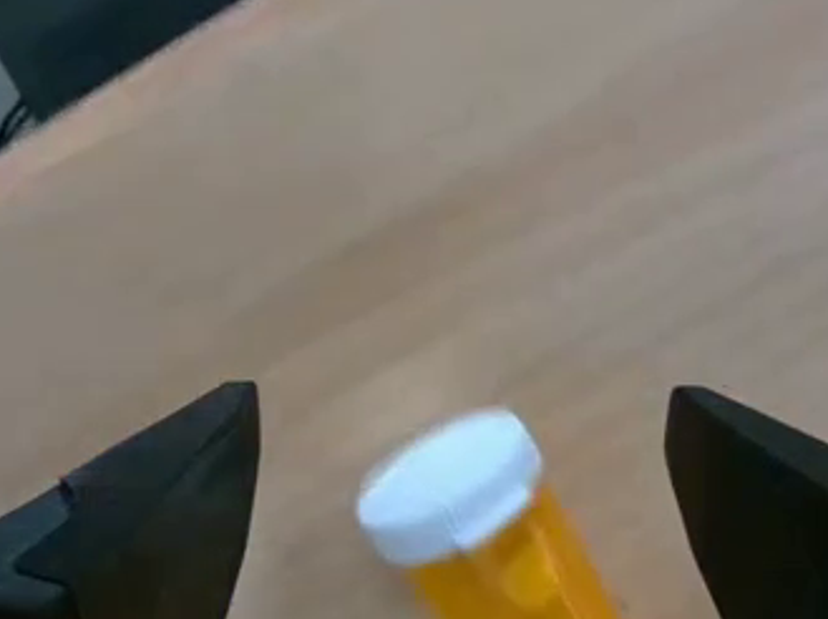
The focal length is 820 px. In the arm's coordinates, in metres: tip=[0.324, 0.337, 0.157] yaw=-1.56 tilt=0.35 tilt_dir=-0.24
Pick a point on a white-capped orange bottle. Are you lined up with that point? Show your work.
White-capped orange bottle: at (459, 512)
Going straight down, the gripper lands at: (469, 413)
Offset right in the picture ≈ -0.003 m
Offset up in the picture ≈ -0.011 m
Picture right, in the arm's axes = (cos(yaw), sin(yaw)) = (cos(-1.56), sin(-1.56)) = (0.011, -1.000)
Picture up, in the arm's axes = (-sin(yaw), cos(yaw)) = (1.000, 0.011)
Move = offset right × picture right + offset up × picture up = -0.003 × (0.011, -1.000) + (-0.011) × (1.000, 0.011) = (-0.011, 0.003) m
New position = tip + move = (0.324, 0.337) + (-0.011, 0.003) = (0.313, 0.340) m
Length of the move = √((-0.011)² + 0.003²) = 0.011 m
Lined up (within 0.02 m)? 0.011 < 0.02, so yes
